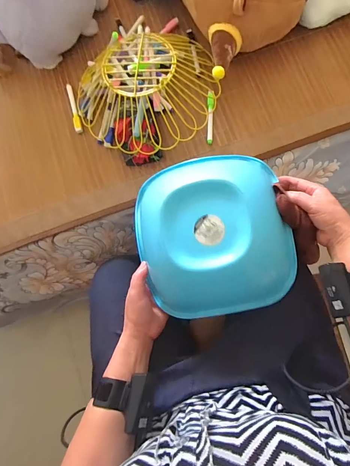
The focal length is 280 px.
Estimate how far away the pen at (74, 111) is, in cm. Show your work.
Edge pixels: (68, 83), (79, 133)
Actual size parallel to the image plane ≈ 10.5 cm
Apparent size = √((79 − 68)² + (133 − 83)²) = 51 px
Depth = focal length × actual size ÷ apparent size = 280 × 10.5 ÷ 51 = 57.6 cm
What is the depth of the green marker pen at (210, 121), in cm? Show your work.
Edge pixels: (211, 91), (211, 144)
Actual size parallel to the image plane ≈ 10.8 cm
Apparent size = 144 − 91 = 53 px
Depth = focal length × actual size ÷ apparent size = 280 × 10.8 ÷ 53 = 57.1 cm
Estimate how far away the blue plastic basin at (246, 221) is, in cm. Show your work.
Edge pixels: (213, 156), (213, 317)
Actual size parallel to the image plane ≈ 24.9 cm
Apparent size = 317 − 156 = 161 px
Depth = focal length × actual size ÷ apparent size = 280 × 24.9 ÷ 161 = 43.3 cm
